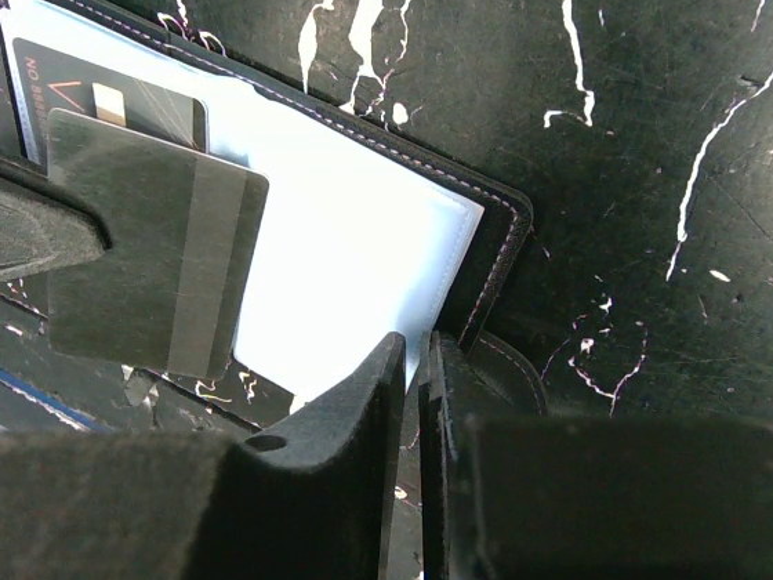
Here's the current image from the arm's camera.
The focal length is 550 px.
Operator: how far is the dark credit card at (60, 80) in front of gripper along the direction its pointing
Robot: Approx. 5.3 cm.
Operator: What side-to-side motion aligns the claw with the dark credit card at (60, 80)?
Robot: 9.4 cm left.
